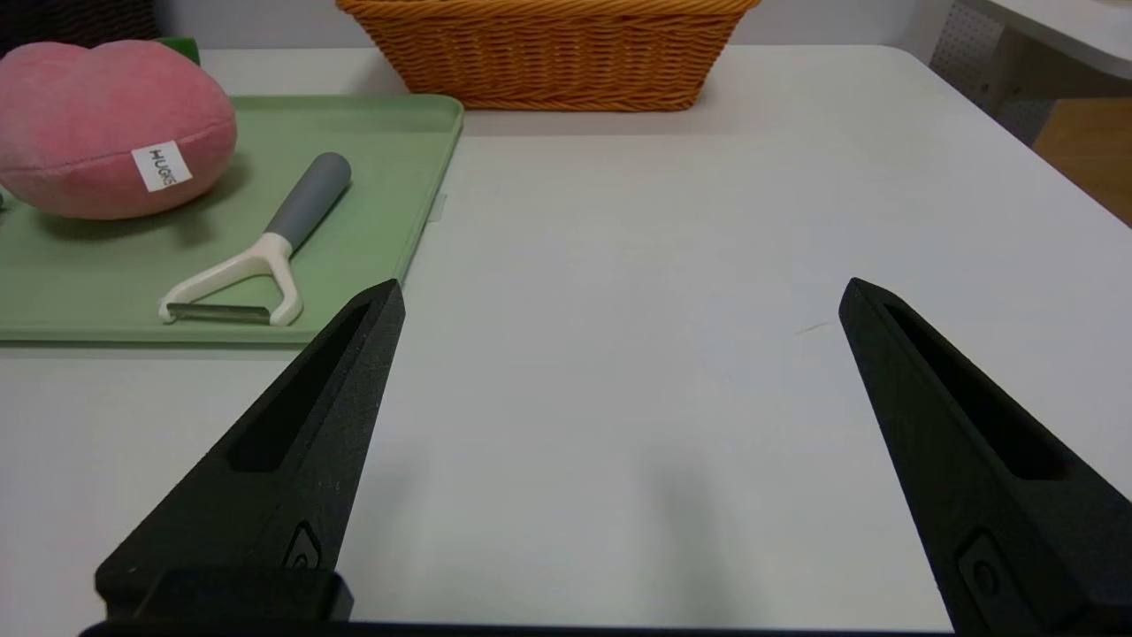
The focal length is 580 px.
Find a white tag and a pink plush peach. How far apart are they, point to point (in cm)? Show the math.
White tag: at (163, 169), depth ≈ 29.1 cm
Pink plush peach: at (108, 100), depth ≈ 28.7 cm
Offset in the image plane ≈ 4.2 cm
Depth offset = 29.1 - 28.7 = 0.4 cm
Total distance = sqrt(offset in the image plane^2 + depth offset^2) = sqrt(4.2^2 + 0.4^2) = 4.2 cm
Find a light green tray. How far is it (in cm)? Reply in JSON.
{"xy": [88, 271], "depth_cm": 30.3}
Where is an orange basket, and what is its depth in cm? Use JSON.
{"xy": [505, 54], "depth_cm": 41.0}
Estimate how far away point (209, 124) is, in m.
0.32
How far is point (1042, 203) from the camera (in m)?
0.34
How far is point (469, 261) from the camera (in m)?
0.31
